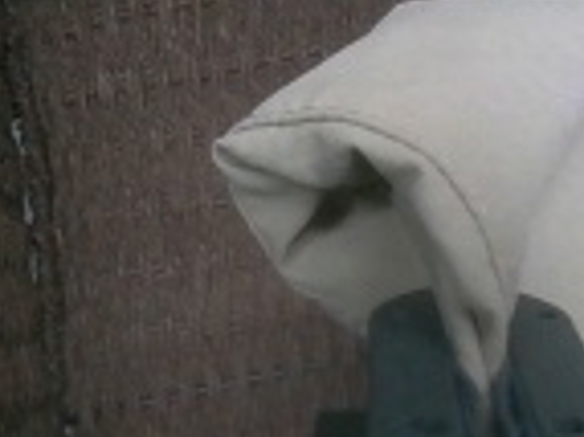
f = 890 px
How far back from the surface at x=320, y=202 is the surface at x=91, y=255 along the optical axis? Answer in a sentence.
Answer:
The additional distance from the camera to the surface at x=91, y=255, beyond the surface at x=320, y=202, is 24.4 centimeters.
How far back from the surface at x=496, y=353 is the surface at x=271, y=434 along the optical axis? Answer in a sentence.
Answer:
The additional distance from the camera to the surface at x=271, y=434, beyond the surface at x=496, y=353, is 26.1 centimeters.
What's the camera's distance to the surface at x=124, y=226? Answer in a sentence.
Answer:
The surface at x=124, y=226 has a depth from the camera of 36.5 centimeters.
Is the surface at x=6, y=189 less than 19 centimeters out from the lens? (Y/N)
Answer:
N
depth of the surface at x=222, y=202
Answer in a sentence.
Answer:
The distance between the lens and the surface at x=222, y=202 is 36.5 centimeters.
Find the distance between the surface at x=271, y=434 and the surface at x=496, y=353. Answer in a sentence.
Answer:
The straight-line distance between the surface at x=271, y=434 and the surface at x=496, y=353 is 27.3 centimeters.
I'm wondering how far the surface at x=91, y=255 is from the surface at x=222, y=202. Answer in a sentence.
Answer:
The surface at x=91, y=255 lies at a distance from the surface at x=222, y=202 of about 5.6 centimeters.
